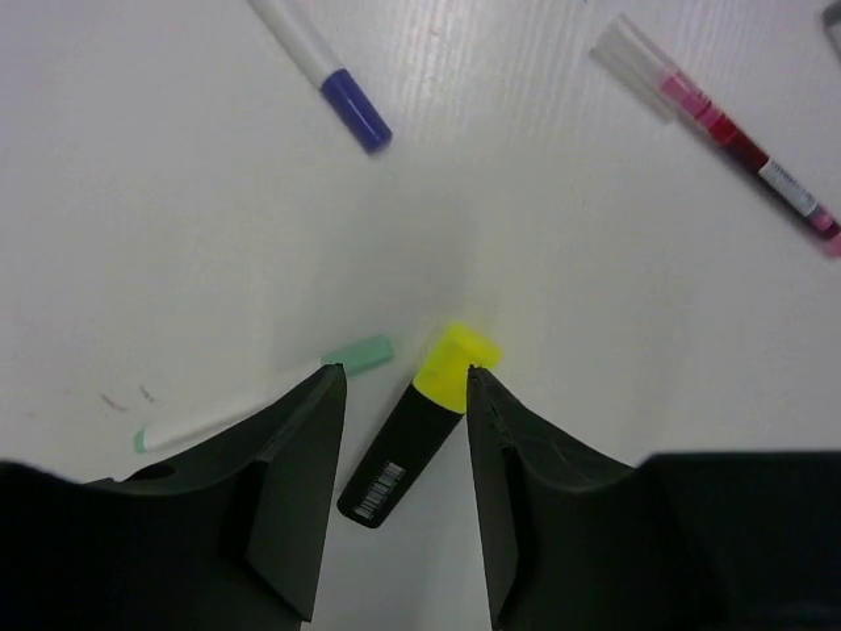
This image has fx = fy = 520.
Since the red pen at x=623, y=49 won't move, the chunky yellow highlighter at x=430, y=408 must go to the right in the image to meet it.
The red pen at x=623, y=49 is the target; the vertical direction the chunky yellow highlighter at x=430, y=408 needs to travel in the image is up.
